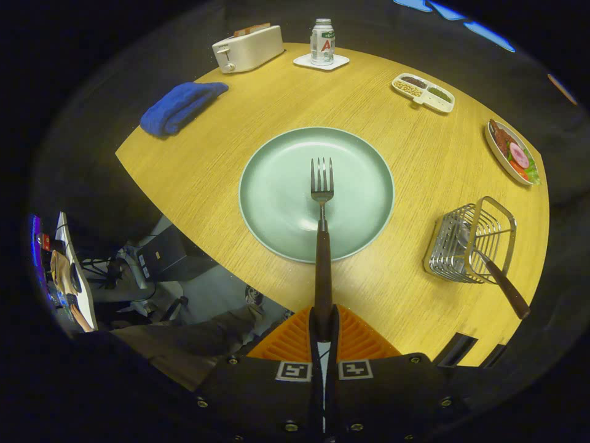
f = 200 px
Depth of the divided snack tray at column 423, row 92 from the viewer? About 0.304 m from the camera.
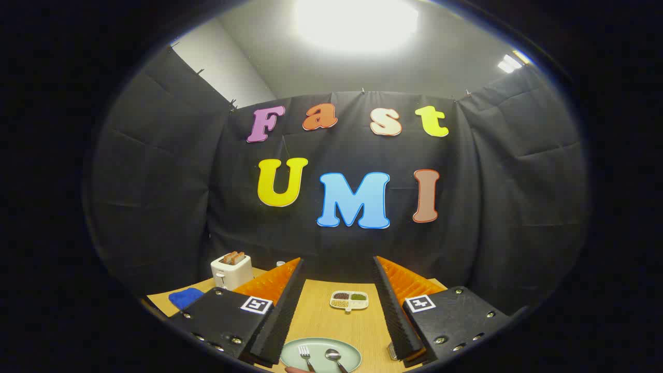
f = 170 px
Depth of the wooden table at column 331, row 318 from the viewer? About 0.443 m from the camera.
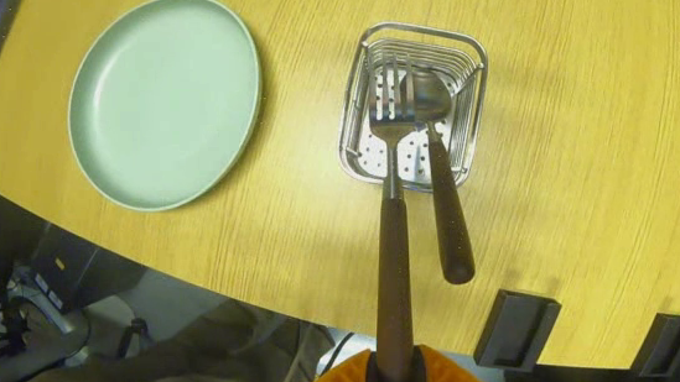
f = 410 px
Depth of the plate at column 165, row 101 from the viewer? About 0.342 m from the camera.
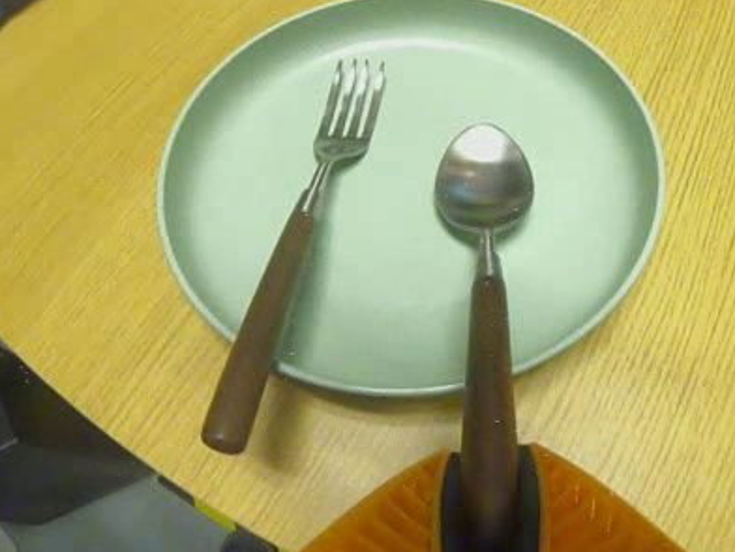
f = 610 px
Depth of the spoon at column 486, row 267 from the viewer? About 0.213 m from the camera.
